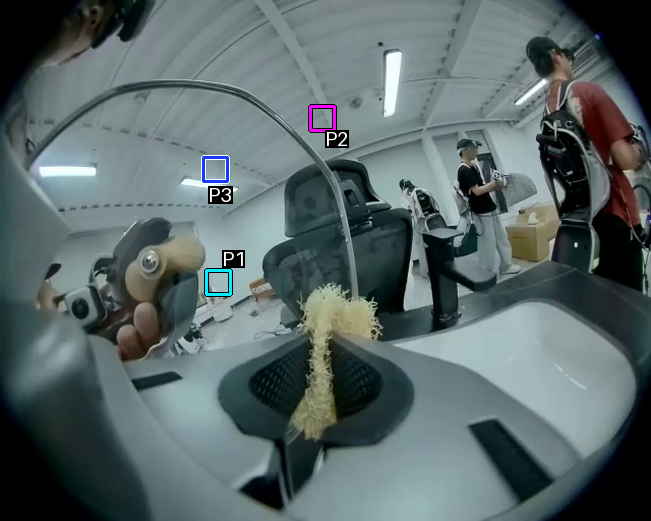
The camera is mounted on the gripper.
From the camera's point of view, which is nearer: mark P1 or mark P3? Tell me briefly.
Closer: mark P3
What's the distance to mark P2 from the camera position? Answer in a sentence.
Its depth is about 2.03 m.
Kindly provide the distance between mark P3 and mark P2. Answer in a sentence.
It's about 2.01 m.
